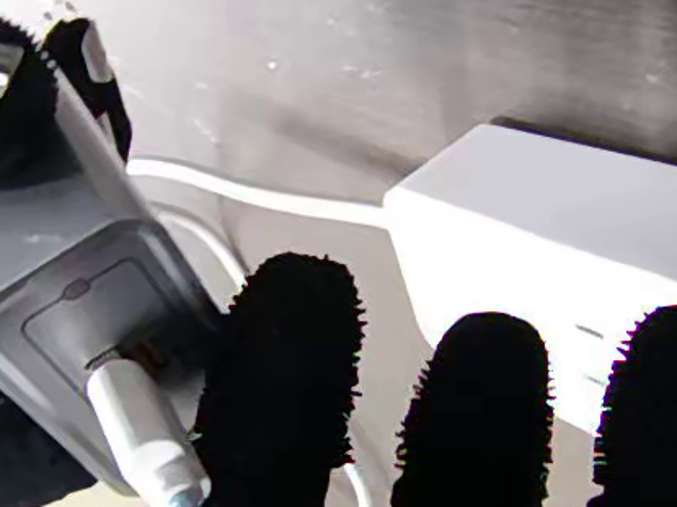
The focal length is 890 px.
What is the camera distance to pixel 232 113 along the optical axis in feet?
1.107

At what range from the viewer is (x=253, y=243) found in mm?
400

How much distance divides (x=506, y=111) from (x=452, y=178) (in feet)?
0.087

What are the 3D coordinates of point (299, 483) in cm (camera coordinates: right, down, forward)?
(-0.4, 2.5, 9.4)

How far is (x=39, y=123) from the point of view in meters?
0.123

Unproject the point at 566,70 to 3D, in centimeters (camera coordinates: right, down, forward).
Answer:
(4.5, -3.6, 18.1)

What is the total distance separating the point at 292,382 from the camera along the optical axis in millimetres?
99

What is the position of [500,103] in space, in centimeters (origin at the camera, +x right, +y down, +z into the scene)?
(3.6, -3.3, 20.3)

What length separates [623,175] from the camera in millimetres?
166

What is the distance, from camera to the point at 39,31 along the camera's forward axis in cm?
48.2

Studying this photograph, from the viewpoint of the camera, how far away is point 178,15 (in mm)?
331

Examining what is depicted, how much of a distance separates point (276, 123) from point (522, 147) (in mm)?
137

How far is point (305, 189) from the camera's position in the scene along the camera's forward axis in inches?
12.56

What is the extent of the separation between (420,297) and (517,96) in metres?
0.049

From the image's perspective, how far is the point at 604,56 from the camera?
0.558ft
